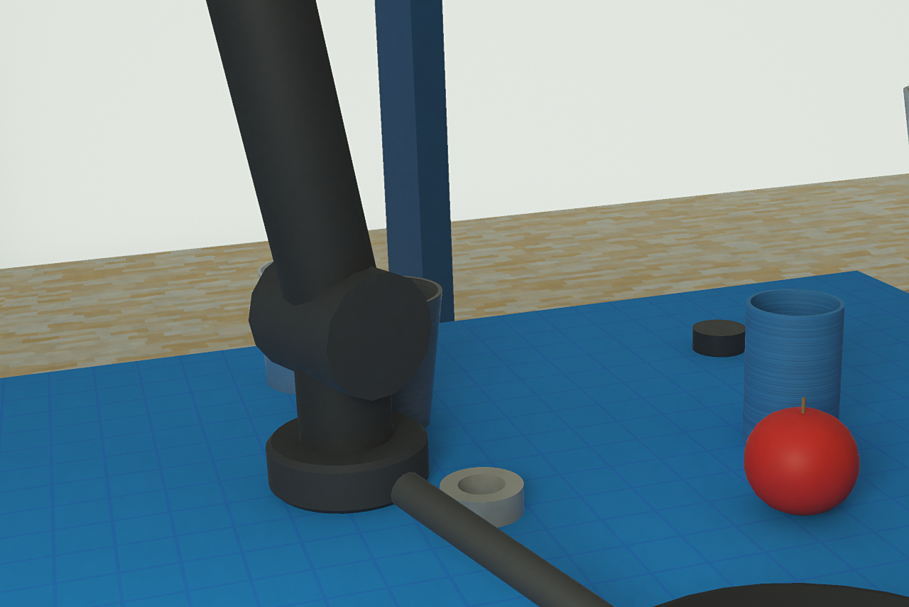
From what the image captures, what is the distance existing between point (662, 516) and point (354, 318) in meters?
0.239

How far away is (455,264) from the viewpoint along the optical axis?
198.20 inches

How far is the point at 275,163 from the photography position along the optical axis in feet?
2.748

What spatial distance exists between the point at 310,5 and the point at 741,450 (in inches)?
17.41

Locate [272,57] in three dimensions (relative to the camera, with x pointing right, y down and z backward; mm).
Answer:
(-110, -148, -809)

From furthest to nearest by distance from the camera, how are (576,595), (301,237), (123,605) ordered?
(301,237) → (123,605) → (576,595)

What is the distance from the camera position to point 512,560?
0.713 metres

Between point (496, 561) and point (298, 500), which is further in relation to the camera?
point (298, 500)

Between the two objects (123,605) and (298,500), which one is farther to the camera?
(298,500)

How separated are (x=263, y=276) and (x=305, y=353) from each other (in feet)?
0.246

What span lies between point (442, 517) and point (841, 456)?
0.881 feet

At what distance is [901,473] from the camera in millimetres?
930

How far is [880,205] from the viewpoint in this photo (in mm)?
5689

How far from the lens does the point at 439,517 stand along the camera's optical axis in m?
0.747

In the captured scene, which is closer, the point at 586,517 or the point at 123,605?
the point at 123,605

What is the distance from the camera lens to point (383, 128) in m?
3.722

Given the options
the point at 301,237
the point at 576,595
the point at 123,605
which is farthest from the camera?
the point at 301,237

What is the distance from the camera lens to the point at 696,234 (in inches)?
209.44

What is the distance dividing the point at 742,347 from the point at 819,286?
0.229 meters

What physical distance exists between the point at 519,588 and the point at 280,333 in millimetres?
272

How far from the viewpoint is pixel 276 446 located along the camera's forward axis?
926 millimetres

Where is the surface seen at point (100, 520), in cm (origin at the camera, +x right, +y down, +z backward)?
(-23.8, 14.6, -90.4)

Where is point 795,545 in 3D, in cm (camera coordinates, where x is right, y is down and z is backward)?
(21.1, 15.0, -83.5)
